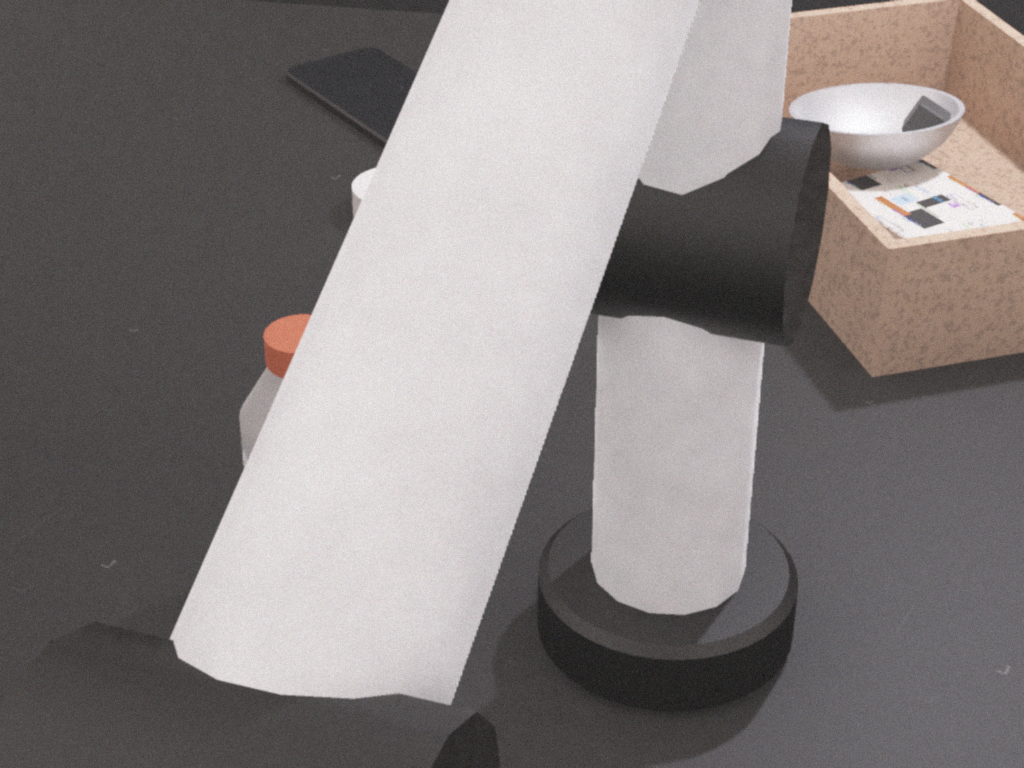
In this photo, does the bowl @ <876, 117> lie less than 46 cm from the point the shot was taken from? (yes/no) No
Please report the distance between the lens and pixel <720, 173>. 63.3 cm
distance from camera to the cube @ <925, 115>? 107.3 cm
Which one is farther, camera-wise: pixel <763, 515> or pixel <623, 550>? Pixel <763, 515>
